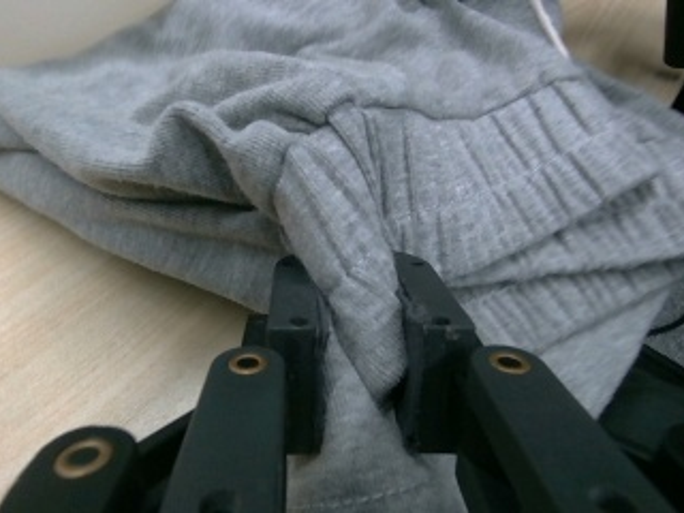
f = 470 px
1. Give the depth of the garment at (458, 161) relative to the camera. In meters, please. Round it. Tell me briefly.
The z-distance from the camera to the garment at (458, 161) is 0.14 m.
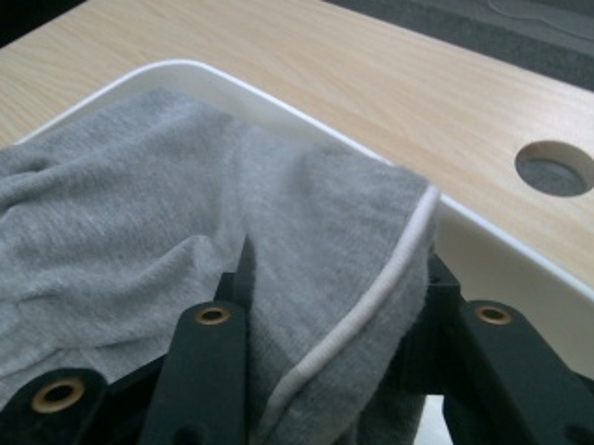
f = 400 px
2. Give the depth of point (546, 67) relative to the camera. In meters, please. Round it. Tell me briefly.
The z-distance from the camera to point (546, 67) is 1.33 m.
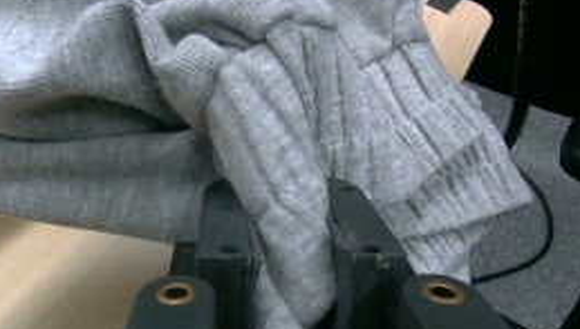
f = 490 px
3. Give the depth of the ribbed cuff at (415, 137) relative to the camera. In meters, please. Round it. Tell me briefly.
The z-distance from the camera to the ribbed cuff at (415, 137) is 0.14 m.
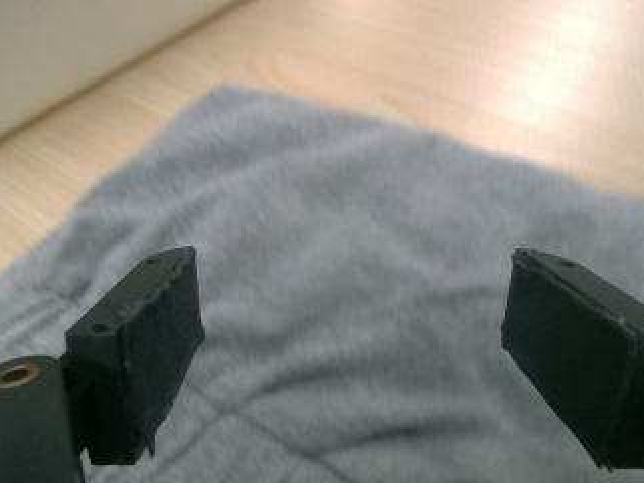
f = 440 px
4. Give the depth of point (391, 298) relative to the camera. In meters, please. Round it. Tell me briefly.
The z-distance from the camera to point (391, 298) is 0.16 m.
